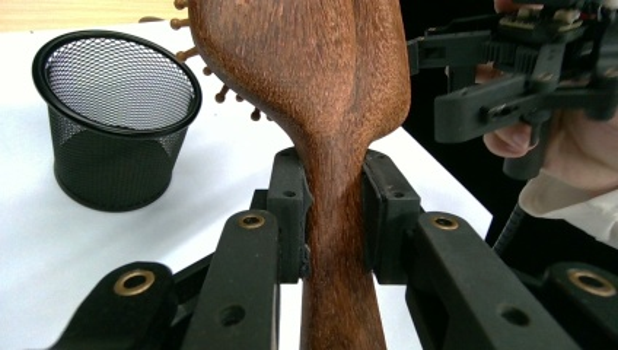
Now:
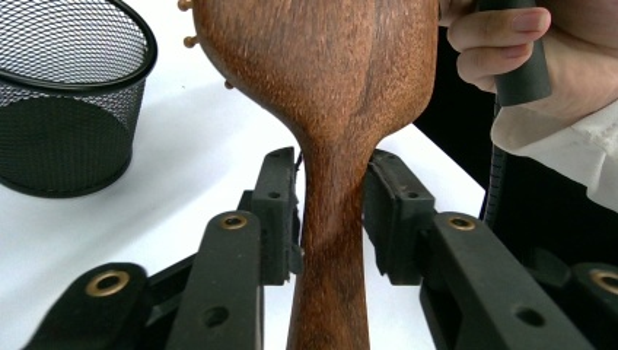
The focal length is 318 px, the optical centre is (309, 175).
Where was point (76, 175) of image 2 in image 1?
[130, 195]
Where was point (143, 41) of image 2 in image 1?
[189, 90]
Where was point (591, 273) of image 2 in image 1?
on the gripper
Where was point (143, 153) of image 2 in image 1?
[181, 175]
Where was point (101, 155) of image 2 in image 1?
[150, 179]
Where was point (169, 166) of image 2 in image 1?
[202, 187]
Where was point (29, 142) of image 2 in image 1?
[101, 170]
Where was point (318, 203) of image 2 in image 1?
moved
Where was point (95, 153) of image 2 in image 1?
[146, 178]
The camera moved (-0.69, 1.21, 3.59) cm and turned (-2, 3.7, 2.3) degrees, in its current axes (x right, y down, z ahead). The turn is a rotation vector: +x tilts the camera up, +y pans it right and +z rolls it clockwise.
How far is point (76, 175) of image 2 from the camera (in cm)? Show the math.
Match in image 1: (130, 195)
Lens distortion: small
Corrected for the turn = (130, 195) rotated by (2, -3.7, -2.3) degrees = (103, 192)
Disparity in x = 103 − 76 = 27 px
Pixels from centre = 103 − 309 = -206 px
Depth = (focal length × move right − pixels from centre × move ahead) / disparity = (318 × (-0.69) − (-206) × 3.59) / 27 = (-219.42 − (-739.54)) / 27 = 520.12 / 27 = 19.3 cm
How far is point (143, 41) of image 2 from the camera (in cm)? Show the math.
Match in image 1: (189, 90)
Lens distortion: small
Corrected for the turn = (189, 90) rotated by (2, -3.7, -2.3) degrees = (160, 81)
Disparity in y = 81 − 41 = 40 px
Pixels from centre = 81 − 175 = -94 px
Depth = (focal length × move down − pixels from centre × move ahead) / disparity = (318 × 1.21 − (-94) × 3.59) / 40 = (384.78 − (-337.46)) / 40 = 722.24 / 40 = 18.1 cm
